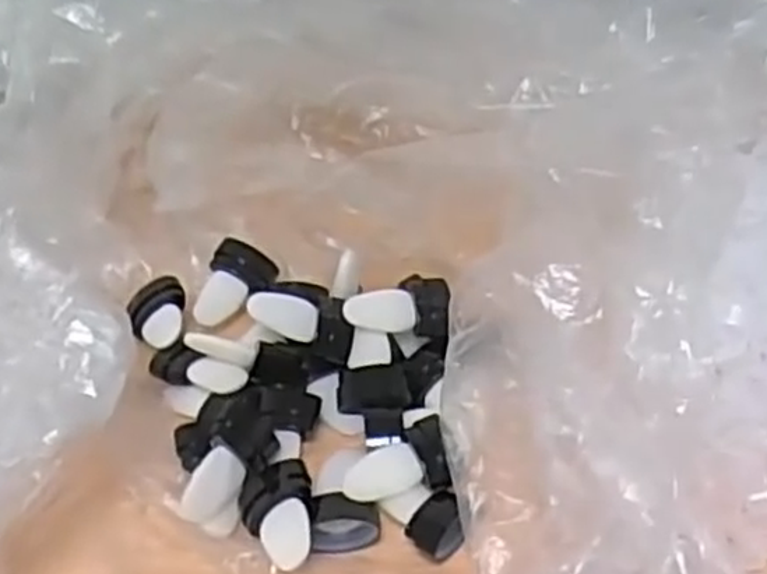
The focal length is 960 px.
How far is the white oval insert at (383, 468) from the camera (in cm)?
40.8
